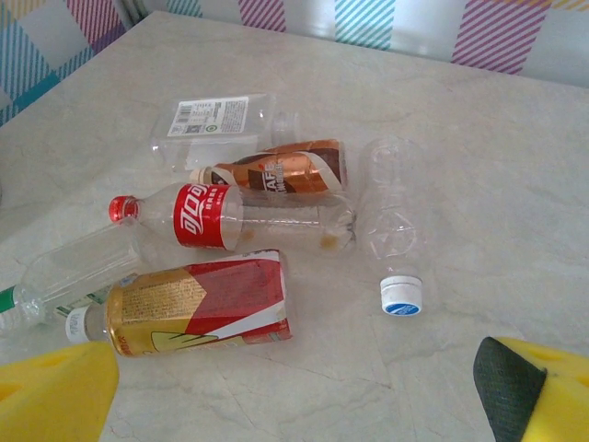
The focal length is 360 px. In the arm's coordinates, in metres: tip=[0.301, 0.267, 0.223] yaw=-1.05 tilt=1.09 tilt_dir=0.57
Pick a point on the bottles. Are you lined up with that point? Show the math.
Bottles: at (198, 308)
Spot straight below the gripper: (324, 440)
Offset right in the image ≈ -0.084 m
Offset up in the image ≈ 0.078 m
Image right, in the arm's axes = (cos(yaw), sin(yaw)) = (cos(-1.05), sin(-1.05)) = (0.498, -0.867)
Image up, in the arm's axes = (-sin(yaw), cos(yaw)) = (0.867, 0.498)
Move = offset right * image right + offset up * image up = -0.084 * (0.498, -0.867) + 0.078 * (0.867, 0.498) = (0.026, 0.112) m
New position = tip + move = (0.301, 0.267) + (0.026, 0.112) = (0.327, 0.379) m
Distance to move = sqrt(0.026^2 + 0.112^2) = 0.115 m
Lined up (within 0.02 m)? 0.115 >= 0.02, so no
